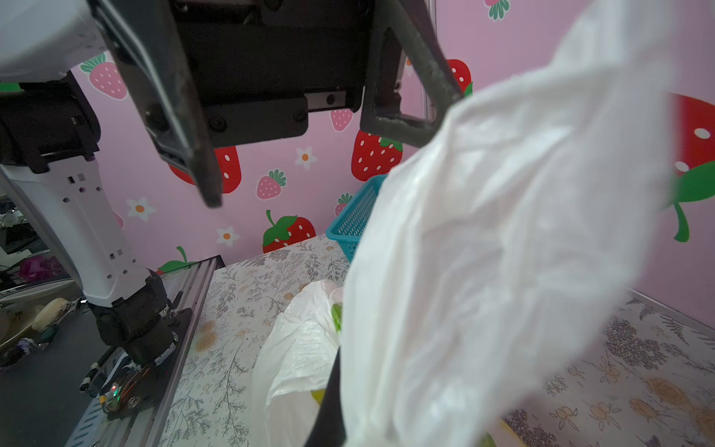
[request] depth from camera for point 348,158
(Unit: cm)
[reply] 76.4 centimetres
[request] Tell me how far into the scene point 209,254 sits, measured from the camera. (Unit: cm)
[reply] 73.7 centimetres
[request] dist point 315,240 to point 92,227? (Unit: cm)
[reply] 46.5 centimetres
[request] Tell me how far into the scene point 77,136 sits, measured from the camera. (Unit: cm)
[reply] 28.8 centimetres
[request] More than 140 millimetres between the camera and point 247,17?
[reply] nope
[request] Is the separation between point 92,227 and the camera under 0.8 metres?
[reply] yep
